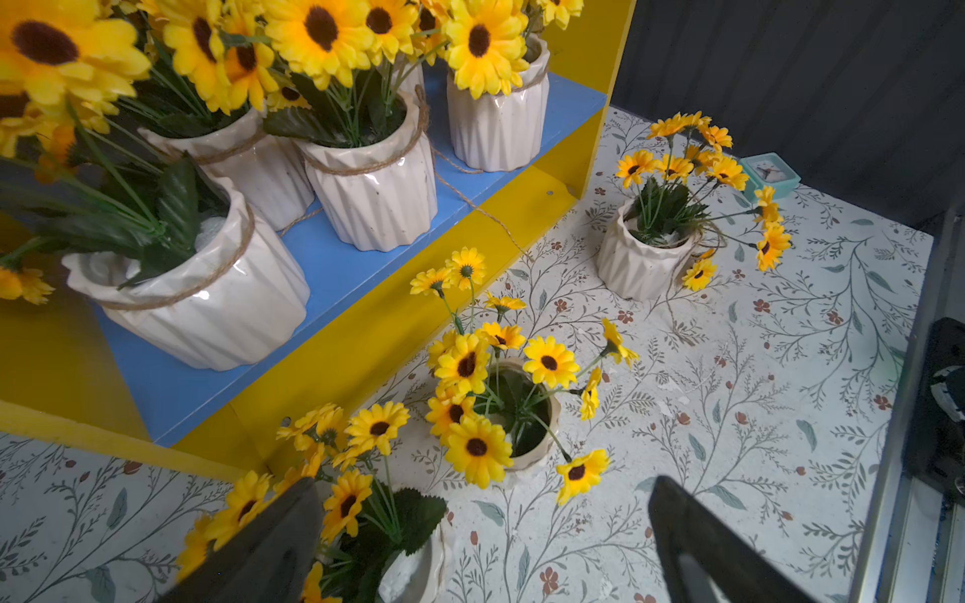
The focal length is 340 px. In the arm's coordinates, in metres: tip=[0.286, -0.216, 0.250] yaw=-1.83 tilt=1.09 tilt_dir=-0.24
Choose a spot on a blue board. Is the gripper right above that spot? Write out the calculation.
Blue board: pixel (337, 273)
Where the gripper would land: (491, 538)
Gap right in the picture ~ -0.113 m
Gap up in the picture ~ 0.153 m
Picture right, in the arm's axes = (cos(yaw), sin(yaw)) = (cos(-1.83), sin(-1.83)) = (-0.256, -0.967)
Picture up, in the arm's axes = (-sin(yaw), cos(yaw)) = (0.967, -0.256)
Move = gap right * picture right + gap up * picture up = -0.113 * (-0.256, -0.967) + 0.153 * (0.967, -0.256) = (0.177, 0.070) m
Goal = tip + move = (0.286, -0.216) + (0.177, 0.070) = (0.463, -0.146) m
Length of the move = sqrt(0.177**2 + 0.070**2) = 0.190 m
Lined up (within 0.02 m)? 0.190 >= 0.02, so no
